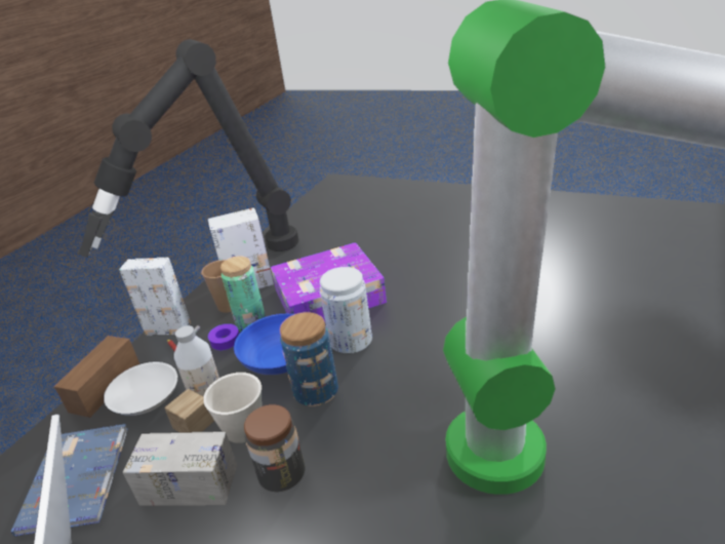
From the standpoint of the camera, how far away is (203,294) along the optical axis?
51.90 inches

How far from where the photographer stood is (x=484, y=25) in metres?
0.541

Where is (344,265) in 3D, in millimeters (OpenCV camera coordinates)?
(-40, -14, 1234)

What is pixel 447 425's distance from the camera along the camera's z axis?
91.0 cm

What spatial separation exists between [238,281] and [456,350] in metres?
0.503

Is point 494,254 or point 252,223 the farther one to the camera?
point 252,223

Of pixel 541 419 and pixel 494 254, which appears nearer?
pixel 494 254

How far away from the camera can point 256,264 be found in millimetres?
1279

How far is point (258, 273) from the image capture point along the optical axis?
1.292m

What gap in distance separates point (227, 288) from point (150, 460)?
0.387 m

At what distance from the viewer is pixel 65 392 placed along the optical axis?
99.2cm

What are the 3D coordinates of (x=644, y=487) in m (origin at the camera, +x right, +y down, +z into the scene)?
(0.377, 0.288, 0.783)

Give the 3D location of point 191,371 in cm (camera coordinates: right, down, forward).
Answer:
(-28.8, 16.6, 96.0)

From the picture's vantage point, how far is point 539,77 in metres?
0.513

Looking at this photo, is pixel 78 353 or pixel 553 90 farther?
pixel 78 353

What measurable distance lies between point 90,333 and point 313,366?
2.079 meters

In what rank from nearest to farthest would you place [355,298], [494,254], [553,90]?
[553,90] → [494,254] → [355,298]

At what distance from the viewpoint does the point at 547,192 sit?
605 mm

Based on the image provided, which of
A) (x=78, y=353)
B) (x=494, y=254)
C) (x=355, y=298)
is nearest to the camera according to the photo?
(x=494, y=254)

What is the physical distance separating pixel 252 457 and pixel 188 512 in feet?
0.430

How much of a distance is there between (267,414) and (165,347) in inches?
17.30

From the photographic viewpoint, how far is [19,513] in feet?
2.749

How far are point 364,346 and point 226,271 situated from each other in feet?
0.981
